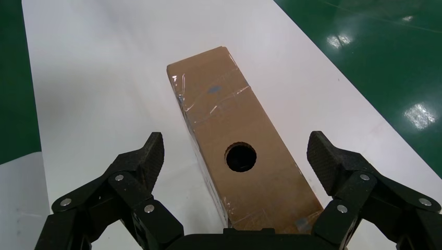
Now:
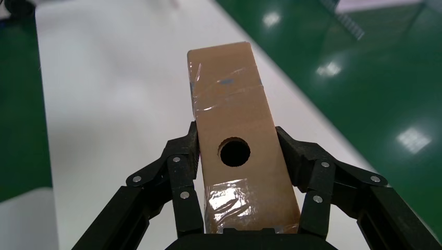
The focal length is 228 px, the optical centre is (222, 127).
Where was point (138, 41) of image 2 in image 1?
out of view
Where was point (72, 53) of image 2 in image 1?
out of view
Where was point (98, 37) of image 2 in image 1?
out of view
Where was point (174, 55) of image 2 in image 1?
out of view
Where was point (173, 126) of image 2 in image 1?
hidden
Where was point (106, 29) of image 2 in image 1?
out of view
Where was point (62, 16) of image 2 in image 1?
out of view
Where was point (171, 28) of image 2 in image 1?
out of view
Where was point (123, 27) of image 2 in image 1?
out of view
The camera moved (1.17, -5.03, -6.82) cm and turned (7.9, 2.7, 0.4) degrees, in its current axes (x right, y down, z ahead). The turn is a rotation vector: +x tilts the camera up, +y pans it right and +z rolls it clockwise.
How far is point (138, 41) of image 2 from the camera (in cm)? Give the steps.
In image 1: out of view, so can't triangulate
Estimated depth: about 59.8 cm
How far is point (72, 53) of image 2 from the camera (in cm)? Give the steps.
In image 1: out of view, so can't triangulate
Estimated depth: about 57.9 cm
